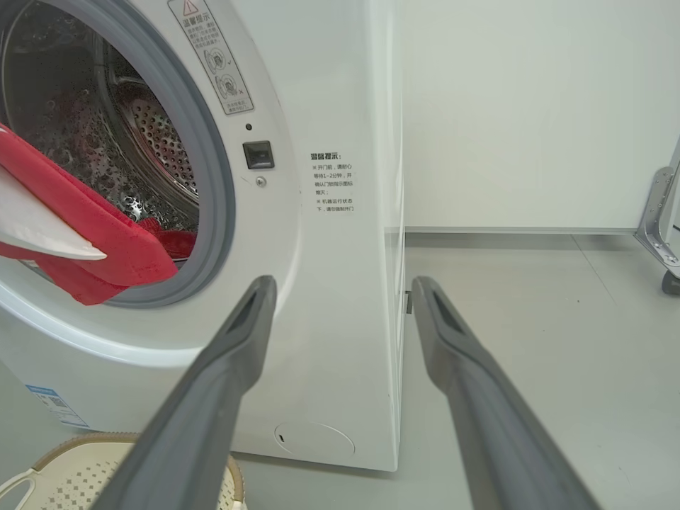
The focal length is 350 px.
How big is the depth gap between the surface at (x=661, y=280) and the surface at (x=278, y=227)?
=> Seen from the camera, the surface at (x=661, y=280) lies further off than the surface at (x=278, y=227) by about 18.4 in.
What's the distance between the surface at (x=490, y=207) and the surface at (x=661, y=280)?
=> The Euclidean distance from the surface at (x=490, y=207) to the surface at (x=661, y=280) measures 15.2 in.
Next, the distance between the surface at (x=302, y=112) and the surface at (x=278, y=227).
=> The segment joining the surface at (x=302, y=112) and the surface at (x=278, y=227) has a length of 3.9 in.
How far away from the viewer does the surface at (x=490, y=369) sit?
=> In this image, the depth of the surface at (x=490, y=369) is roughly 2.9 in.
